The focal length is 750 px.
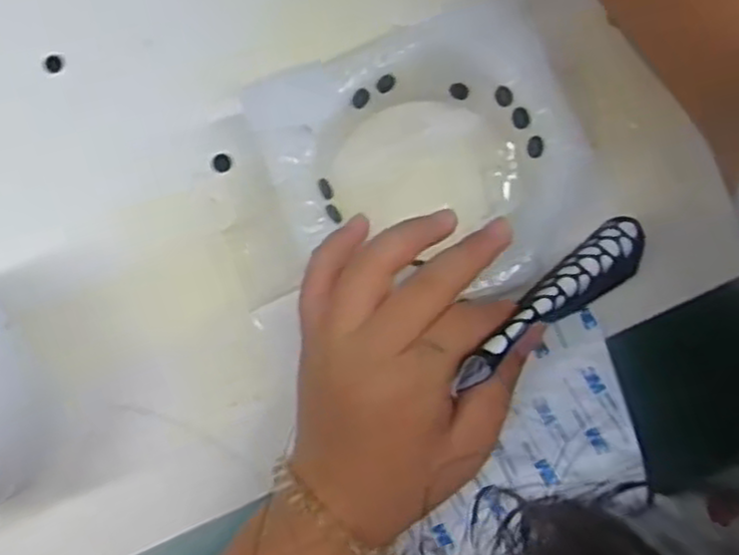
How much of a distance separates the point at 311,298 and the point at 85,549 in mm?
180

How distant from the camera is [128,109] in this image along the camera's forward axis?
1.312 ft

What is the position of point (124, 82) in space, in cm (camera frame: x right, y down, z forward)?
(-13.1, -10.4, 40.2)

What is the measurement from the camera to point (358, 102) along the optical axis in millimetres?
368

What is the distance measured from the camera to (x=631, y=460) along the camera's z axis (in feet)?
1.115

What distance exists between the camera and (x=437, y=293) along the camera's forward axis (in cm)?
27.5

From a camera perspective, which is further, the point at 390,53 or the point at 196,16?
the point at 196,16

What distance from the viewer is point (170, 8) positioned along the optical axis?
413 mm

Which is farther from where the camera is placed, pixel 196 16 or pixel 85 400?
pixel 196 16

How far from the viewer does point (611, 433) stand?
346 mm

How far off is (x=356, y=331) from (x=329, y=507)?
0.221 ft

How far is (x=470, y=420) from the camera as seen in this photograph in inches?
11.05

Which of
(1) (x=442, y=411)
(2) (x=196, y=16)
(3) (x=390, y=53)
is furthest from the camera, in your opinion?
(2) (x=196, y=16)

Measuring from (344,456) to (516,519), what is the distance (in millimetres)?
106

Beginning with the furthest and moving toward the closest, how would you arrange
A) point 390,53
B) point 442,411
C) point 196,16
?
point 196,16 → point 390,53 → point 442,411

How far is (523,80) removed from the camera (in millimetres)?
360

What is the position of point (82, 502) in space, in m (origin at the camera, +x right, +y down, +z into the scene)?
(-0.140, 0.109, 0.363)

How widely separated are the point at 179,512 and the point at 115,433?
50mm

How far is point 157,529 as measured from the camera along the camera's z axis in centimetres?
36.8

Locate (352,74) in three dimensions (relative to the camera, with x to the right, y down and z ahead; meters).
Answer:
(-0.008, -0.096, 0.359)

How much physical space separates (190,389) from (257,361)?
37mm

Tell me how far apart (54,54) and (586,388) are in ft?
1.057

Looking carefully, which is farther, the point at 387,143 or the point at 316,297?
the point at 387,143
